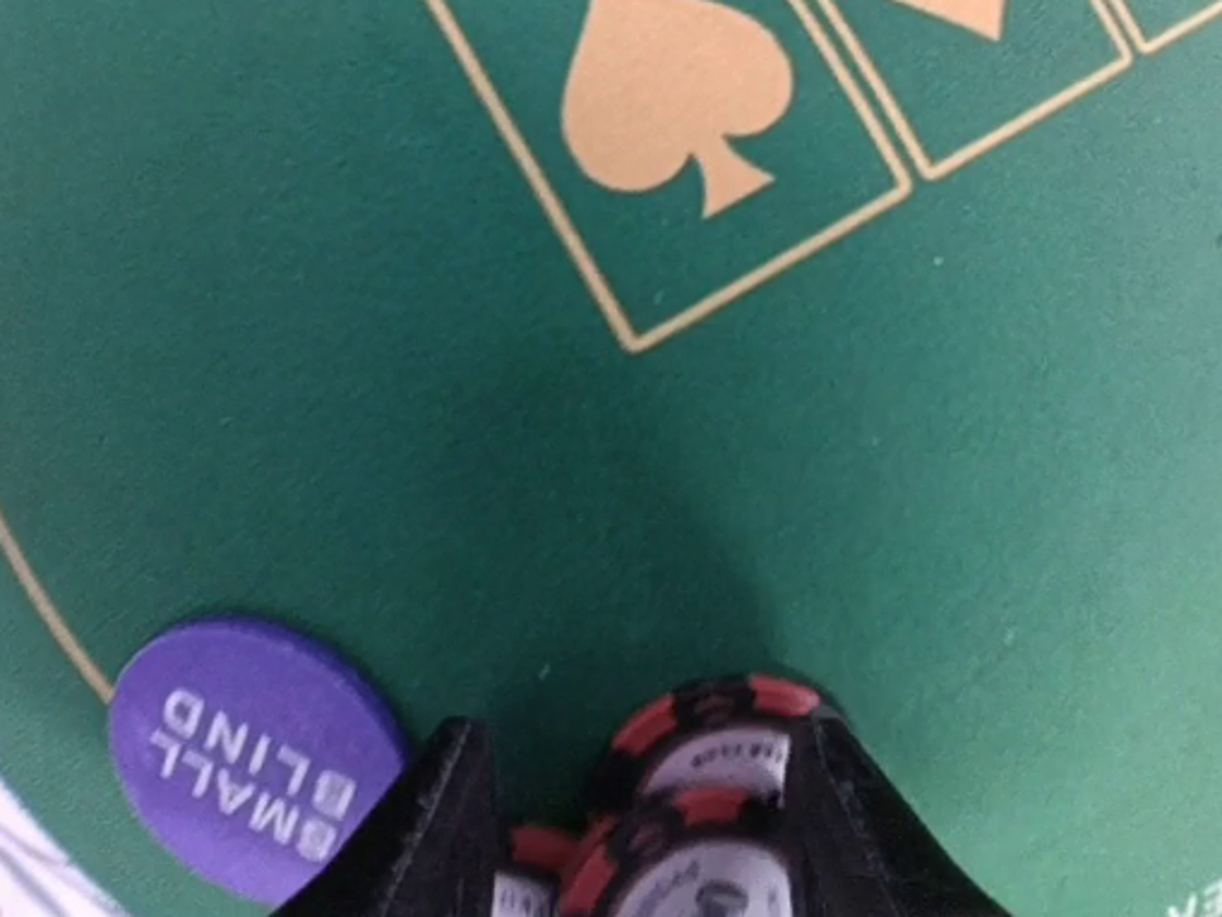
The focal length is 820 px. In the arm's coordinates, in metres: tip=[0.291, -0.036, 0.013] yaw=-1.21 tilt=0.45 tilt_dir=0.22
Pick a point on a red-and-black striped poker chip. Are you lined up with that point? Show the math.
Red-and-black striped poker chip: at (745, 699)
Going straight down, the gripper lands at: (641, 754)
Gap right in the image ~ 0.014 m
Gap up in the image ~ 0.005 m
Image right, in the arm's axes = (cos(yaw), sin(yaw)) = (cos(-1.21), sin(-1.21)) = (0.353, -0.936)
Image up, in the arm's axes = (-sin(yaw), cos(yaw)) = (0.936, 0.353)
Move = gap right * image right + gap up * image up = 0.014 * (0.353, -0.936) + 0.005 * (0.936, 0.353) = (0.010, -0.011) m
Target = tip + move = (0.291, -0.036) + (0.010, -0.011) = (0.301, -0.047) m
Distance to move = sqrt(0.010**2 + (-0.011)**2) = 0.015 m
Lined up (within 0.02 m)? 0.015 < 0.02, so yes
